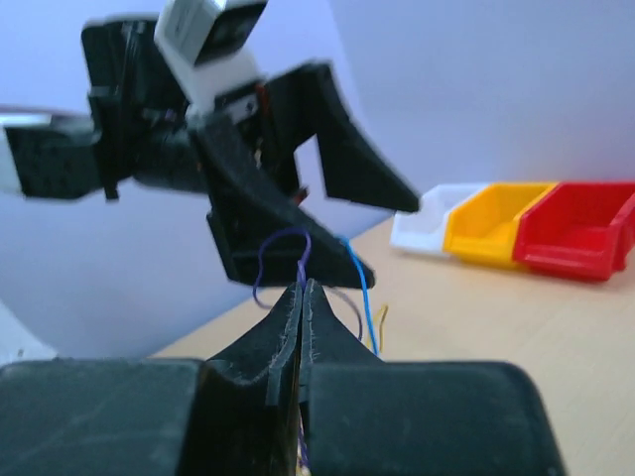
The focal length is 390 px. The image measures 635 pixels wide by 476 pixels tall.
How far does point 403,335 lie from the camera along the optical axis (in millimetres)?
531

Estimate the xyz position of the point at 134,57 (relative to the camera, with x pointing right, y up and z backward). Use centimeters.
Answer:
(-11.9, 11.8, -25.0)

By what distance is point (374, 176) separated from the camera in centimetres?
26.8

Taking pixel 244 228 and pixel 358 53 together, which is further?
pixel 358 53

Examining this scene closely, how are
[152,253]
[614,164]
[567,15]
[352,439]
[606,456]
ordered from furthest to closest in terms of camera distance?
[152,253]
[614,164]
[567,15]
[606,456]
[352,439]

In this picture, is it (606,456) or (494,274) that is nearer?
(606,456)

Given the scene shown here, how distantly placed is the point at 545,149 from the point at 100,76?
64.6 centimetres

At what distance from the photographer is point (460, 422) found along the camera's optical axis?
0.101 feet

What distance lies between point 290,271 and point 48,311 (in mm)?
654

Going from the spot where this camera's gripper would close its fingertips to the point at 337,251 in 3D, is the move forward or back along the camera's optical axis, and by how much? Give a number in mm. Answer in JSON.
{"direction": "forward", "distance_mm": 55}

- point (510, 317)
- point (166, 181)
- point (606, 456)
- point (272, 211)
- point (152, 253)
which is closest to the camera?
point (272, 211)

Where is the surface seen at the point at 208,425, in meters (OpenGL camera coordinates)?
(-0.010, -0.017, -0.036)

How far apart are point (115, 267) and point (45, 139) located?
1.617 feet

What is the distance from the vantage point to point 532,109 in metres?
0.63

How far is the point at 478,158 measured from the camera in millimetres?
754

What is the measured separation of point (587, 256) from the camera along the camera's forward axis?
48.3cm

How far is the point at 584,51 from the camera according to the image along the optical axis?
534 millimetres

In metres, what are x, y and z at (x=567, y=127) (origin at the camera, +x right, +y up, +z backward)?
(0.382, 0.175, -0.599)

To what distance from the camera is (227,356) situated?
0.08 m

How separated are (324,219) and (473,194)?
35.7cm

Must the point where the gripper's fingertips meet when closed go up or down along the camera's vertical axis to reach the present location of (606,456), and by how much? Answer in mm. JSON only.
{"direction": "down", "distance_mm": 150}

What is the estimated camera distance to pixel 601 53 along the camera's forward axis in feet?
1.71

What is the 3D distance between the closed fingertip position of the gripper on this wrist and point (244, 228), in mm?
84

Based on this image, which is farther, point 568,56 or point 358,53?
point 358,53

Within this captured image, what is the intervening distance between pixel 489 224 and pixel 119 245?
682 mm

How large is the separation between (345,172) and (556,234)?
476mm

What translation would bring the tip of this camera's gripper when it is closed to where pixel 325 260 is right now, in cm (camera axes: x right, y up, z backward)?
(0.9, 0.9, -5.9)
